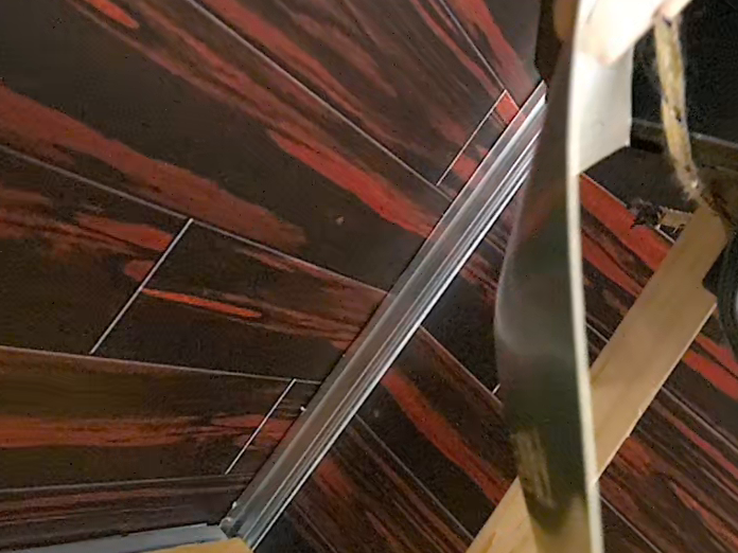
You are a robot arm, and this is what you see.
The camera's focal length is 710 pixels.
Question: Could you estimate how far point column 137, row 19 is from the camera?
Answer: Depth: 42.0 cm.

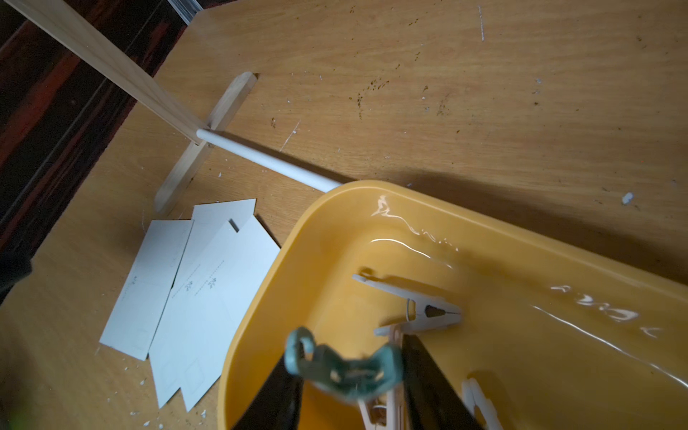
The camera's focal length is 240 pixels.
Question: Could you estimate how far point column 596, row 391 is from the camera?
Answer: Depth: 12.5 cm.

